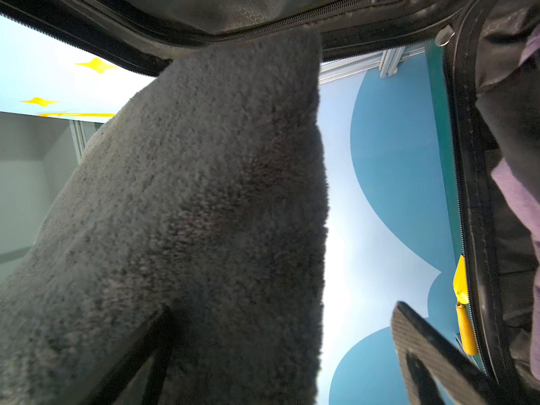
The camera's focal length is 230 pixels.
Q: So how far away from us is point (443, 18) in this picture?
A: 167mm
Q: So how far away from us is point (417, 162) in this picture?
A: 577mm
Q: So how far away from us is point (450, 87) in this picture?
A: 187mm
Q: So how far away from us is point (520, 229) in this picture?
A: 174mm
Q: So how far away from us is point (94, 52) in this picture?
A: 217mm
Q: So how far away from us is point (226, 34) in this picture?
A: 223mm
